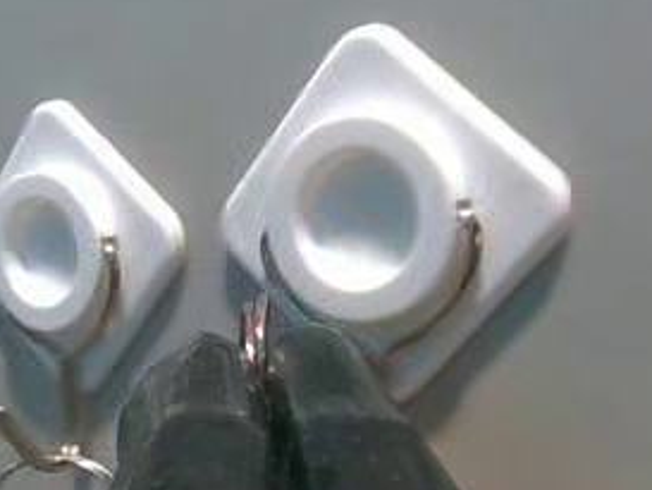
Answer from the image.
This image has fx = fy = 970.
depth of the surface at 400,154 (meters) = 0.14
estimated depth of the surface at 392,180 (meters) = 0.14
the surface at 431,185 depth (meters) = 0.13
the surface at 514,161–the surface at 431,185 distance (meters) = 0.01
